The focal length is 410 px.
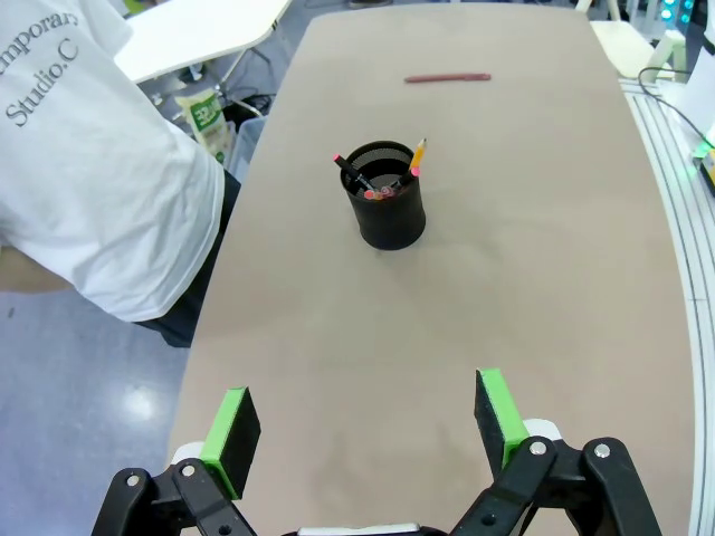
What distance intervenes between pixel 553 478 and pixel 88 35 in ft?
2.245

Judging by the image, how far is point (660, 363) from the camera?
1.145 ft

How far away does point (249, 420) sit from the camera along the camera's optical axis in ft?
0.453

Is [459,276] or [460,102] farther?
[460,102]

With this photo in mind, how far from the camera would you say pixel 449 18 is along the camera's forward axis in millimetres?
680

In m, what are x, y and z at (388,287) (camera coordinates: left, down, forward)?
(-0.032, 0.012, 0.461)

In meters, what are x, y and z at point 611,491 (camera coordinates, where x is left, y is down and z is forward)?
(-0.061, 0.053, 0.075)

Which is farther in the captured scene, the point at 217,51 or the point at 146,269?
the point at 217,51

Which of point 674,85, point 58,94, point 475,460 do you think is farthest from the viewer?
point 674,85

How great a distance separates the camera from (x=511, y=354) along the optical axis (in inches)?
15.65

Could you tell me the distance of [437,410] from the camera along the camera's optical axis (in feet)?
1.279

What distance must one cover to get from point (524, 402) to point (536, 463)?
1.040 ft

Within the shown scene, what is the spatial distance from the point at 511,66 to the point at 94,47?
2.149ft

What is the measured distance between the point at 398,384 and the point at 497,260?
0.179 meters

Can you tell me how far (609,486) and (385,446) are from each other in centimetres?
33.1

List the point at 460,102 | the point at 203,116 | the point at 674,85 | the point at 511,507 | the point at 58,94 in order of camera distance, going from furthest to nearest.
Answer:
the point at 203,116 > the point at 674,85 > the point at 460,102 > the point at 58,94 > the point at 511,507

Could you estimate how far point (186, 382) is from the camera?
18.16 inches

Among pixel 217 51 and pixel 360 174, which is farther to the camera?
pixel 217 51

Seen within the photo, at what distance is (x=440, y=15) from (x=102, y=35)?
25.01 inches

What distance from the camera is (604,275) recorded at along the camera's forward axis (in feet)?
1.336

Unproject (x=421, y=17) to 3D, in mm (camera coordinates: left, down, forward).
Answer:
(-124, -525, 699)

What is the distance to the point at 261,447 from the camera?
40.9 cm

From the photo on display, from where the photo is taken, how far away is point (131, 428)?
1486 mm
